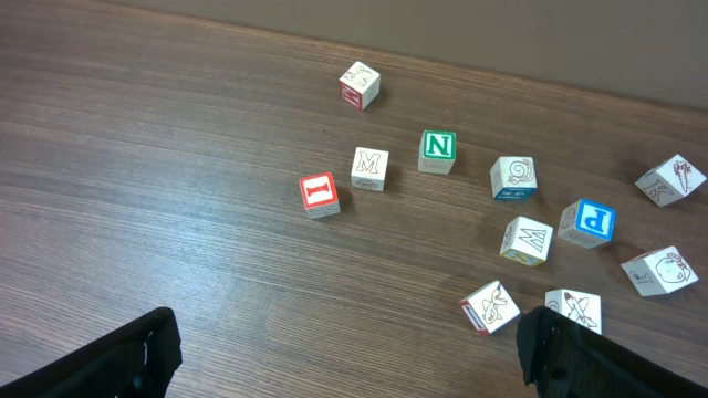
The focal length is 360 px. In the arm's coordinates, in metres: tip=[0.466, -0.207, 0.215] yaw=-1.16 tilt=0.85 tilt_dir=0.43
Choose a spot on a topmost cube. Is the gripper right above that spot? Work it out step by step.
Topmost cube: at (360, 82)
Going straight down, the gripper lands at: (358, 341)
Error right in the picture ~ -0.001 m
Error up in the picture ~ 0.240 m
Picture right, in the arm's axes = (cos(yaw), sin(yaw)) = (cos(-1.16), sin(-1.16)) = (0.399, -0.917)
Picture up, in the arm's axes = (-sin(yaw), cos(yaw)) = (0.917, 0.399)
Move = error right * picture right + error up * picture up = -0.001 * (0.399, -0.917) + 0.240 * (0.917, 0.399) = (0.220, 0.097) m
Goal = tip + move = (0.466, -0.207) + (0.220, 0.097) = (0.686, -0.110) m
Distance to move = sqrt(0.220**2 + 0.097**2) = 0.240 m
Lined up (within 0.02 m)? 0.240 >= 0.02, so no
